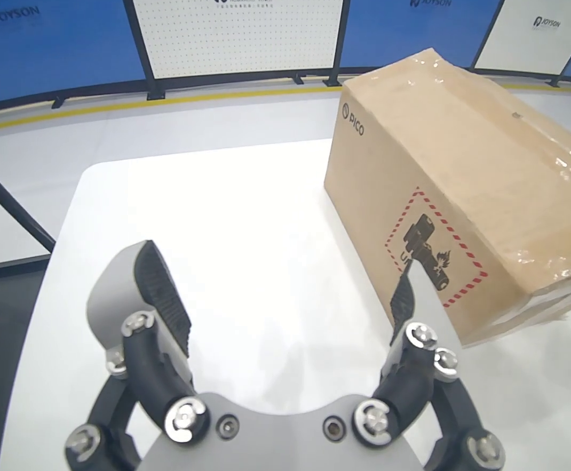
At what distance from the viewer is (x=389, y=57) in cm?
236.6

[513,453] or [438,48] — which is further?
[438,48]

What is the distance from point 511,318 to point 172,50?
2.44 meters

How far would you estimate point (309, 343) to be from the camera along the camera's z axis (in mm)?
275

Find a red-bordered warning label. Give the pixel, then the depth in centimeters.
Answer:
[432,256], 21.7 centimeters

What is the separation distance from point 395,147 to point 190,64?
2299mm

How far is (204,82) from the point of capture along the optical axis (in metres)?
2.11

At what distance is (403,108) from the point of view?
0.890 ft

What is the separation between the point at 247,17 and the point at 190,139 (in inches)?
41.68

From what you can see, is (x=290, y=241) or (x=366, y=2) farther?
(x=366, y=2)

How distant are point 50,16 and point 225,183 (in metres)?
2.21

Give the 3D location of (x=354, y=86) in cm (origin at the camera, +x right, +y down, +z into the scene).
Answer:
(8.0, -17.4, 30.5)

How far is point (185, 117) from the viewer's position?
1822mm

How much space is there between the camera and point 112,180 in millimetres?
428

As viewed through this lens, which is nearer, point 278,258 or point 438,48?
point 278,258

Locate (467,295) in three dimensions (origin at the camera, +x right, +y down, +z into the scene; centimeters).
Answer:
(13.8, 4.5, 18.9)

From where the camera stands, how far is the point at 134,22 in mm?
1681

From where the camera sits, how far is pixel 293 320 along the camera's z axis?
29.1 cm
